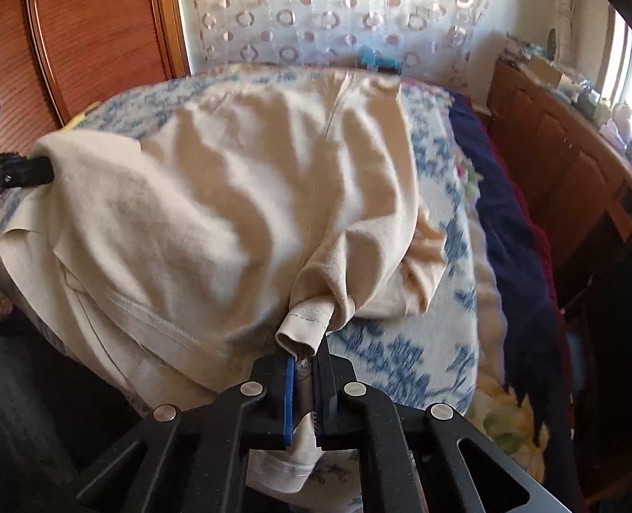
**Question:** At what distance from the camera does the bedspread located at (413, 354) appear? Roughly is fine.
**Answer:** 5 in

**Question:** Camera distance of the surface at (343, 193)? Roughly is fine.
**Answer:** 5 in

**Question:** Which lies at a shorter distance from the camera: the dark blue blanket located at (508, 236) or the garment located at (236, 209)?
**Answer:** the garment

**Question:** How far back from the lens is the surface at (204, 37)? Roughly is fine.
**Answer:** 66 in

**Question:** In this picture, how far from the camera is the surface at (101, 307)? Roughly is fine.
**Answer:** 4 in

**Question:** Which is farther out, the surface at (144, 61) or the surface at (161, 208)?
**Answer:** the surface at (144, 61)

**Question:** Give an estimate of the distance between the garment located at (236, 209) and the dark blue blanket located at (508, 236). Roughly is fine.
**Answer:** 25 in

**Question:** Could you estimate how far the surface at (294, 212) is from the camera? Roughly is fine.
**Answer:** 5 in

